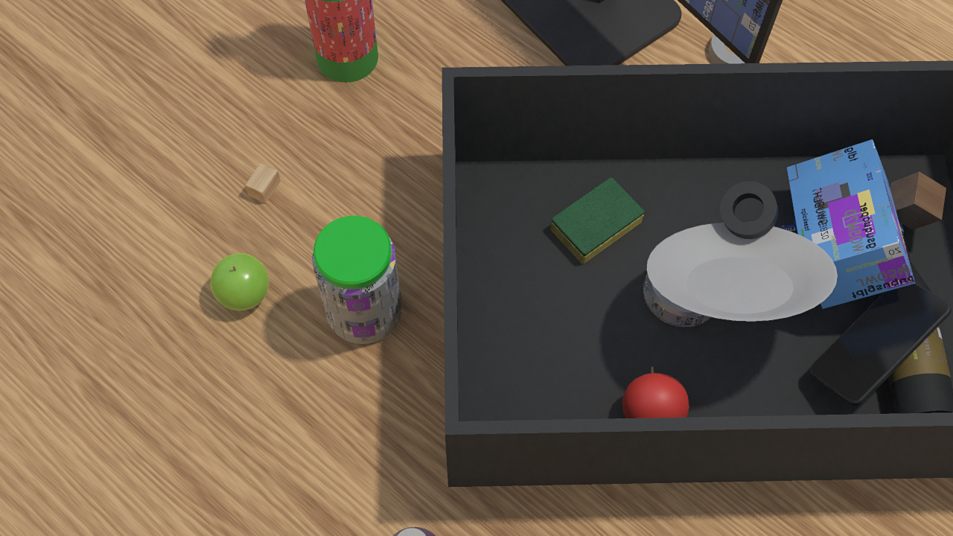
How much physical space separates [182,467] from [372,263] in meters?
0.30

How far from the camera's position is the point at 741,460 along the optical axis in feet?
3.63

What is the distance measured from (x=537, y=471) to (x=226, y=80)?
0.62 m

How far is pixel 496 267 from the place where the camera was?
4.192 ft

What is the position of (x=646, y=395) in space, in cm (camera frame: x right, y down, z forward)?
(17.0, 12.8, 114.3)

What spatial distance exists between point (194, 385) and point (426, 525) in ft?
0.95

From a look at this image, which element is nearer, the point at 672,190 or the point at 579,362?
the point at 579,362

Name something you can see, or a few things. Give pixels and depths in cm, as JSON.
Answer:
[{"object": "block", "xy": [918, 200], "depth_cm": 122.2}]

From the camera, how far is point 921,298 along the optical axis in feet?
3.86

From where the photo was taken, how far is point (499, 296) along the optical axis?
1262 millimetres

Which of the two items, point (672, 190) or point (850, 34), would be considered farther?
point (850, 34)

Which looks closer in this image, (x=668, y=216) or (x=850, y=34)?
(x=668, y=216)

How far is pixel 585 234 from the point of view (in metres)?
1.27

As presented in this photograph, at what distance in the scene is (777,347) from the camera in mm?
1237

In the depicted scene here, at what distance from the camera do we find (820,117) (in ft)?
4.17

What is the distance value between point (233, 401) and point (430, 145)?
0.38m

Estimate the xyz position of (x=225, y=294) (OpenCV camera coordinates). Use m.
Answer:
(-0.266, 0.028, 1.213)

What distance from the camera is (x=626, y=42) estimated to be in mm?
1409
